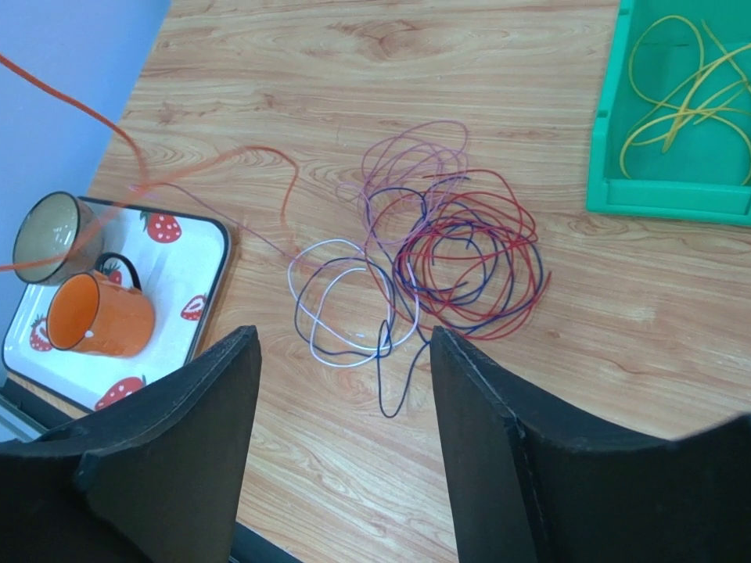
Query: Is the horizontal gap from the orange cup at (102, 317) to the right edge bigger than half the image width?
Result: yes
Query: If you had to point to where the strawberry-printed tray at (175, 245) isn't, would you point right or left of centre?
Result: right
